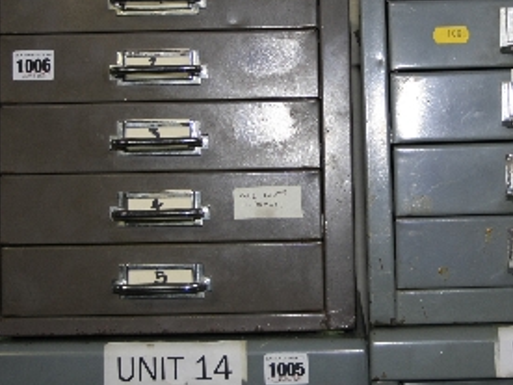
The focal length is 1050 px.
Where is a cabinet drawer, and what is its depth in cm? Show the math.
Location: (218, 265)
Edge pixels: (2, 283), (322, 276)
Span in pixels = sqrt((322 - 2)**2 + (283 - 276)**2) = 320 px
True span ~ 23.9 cm
Depth = focal length * true span / span in pixels = 1050 * 23.9 / 320 = 78.4 cm
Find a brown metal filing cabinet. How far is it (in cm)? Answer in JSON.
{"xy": [160, 129], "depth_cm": 78.4}
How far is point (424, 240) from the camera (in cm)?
77.5
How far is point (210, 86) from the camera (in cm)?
78.9
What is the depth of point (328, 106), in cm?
78.6
